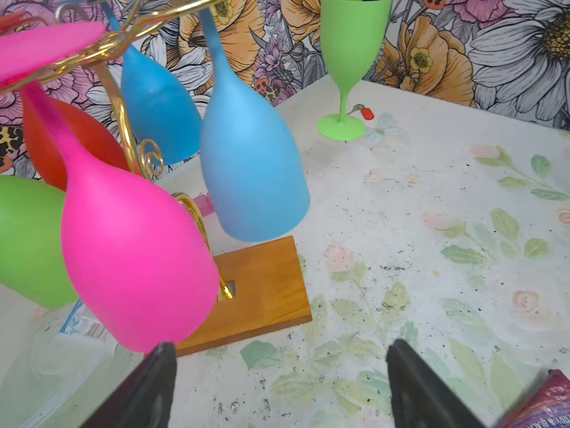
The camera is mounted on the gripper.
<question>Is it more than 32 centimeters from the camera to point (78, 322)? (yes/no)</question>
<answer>Yes.</answer>
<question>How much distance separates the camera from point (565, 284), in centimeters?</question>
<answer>35.2 centimeters.</answer>
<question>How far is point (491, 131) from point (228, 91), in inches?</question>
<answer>22.4 inches.</answer>
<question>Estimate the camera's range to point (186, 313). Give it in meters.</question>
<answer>0.198 meters.</answer>
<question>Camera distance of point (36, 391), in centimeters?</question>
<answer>39.2 centimeters.</answer>
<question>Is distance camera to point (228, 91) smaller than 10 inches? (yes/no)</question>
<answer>Yes.</answer>
